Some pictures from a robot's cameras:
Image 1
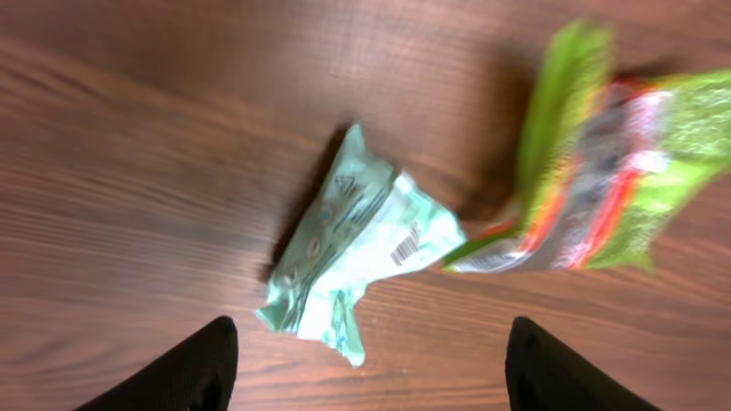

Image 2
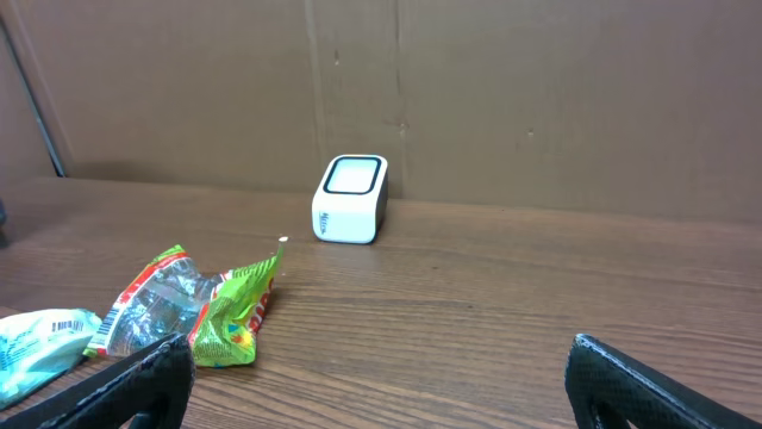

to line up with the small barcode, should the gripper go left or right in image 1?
Right.

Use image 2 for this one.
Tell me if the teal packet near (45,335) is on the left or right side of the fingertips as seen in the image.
Left.

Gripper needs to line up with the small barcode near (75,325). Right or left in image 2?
Left.

